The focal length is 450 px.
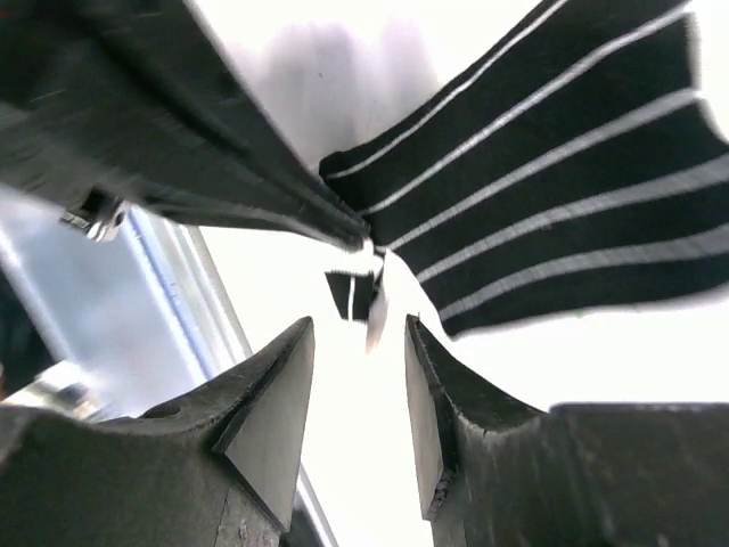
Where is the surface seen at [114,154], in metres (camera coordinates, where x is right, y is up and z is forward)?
(-0.061, 0.028, 0.105)

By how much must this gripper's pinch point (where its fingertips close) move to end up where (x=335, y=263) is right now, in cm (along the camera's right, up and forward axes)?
(-1.1, 2.2, 4.5)

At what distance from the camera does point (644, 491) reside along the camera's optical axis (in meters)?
0.030

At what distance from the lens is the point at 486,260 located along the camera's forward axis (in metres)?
0.164

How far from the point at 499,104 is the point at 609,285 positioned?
0.218ft

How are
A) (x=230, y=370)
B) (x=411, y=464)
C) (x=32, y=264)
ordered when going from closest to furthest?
(x=230, y=370) < (x=411, y=464) < (x=32, y=264)

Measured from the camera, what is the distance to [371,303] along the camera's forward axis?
0.196 m

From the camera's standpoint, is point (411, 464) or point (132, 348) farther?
point (132, 348)

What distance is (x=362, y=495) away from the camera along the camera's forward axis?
0.959ft

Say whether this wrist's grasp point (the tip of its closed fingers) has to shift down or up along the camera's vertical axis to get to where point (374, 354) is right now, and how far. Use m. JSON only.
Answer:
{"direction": "down", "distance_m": 0.024}

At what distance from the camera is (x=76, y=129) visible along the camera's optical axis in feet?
0.309

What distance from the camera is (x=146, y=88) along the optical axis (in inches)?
4.15

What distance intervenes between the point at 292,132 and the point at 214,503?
166 mm

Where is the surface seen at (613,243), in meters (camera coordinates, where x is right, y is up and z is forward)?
(0.072, 0.008, 0.134)

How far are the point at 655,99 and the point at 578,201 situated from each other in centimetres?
3.4

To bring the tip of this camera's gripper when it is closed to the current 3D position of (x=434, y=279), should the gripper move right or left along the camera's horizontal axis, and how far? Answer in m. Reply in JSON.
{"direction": "right", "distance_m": 0.030}

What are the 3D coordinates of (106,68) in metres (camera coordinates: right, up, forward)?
(-0.057, 0.043, 0.095)

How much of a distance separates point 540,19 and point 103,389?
0.661 m

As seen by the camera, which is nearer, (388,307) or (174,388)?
(388,307)

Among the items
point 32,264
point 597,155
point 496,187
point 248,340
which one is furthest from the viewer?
point 32,264

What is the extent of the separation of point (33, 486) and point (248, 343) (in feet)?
0.905

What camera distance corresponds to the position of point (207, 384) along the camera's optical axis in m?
0.092

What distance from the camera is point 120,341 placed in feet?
1.509

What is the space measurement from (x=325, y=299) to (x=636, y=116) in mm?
159

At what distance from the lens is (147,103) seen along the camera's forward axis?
0.107 m

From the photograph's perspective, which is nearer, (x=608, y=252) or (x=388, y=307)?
(x=608, y=252)

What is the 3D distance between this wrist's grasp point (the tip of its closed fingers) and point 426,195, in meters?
0.056
